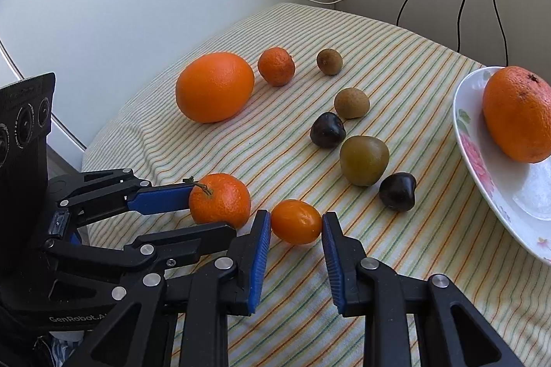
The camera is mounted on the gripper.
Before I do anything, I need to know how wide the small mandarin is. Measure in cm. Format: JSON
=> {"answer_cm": 3.4}
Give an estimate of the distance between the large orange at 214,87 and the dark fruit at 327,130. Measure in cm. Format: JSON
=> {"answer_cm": 9.9}
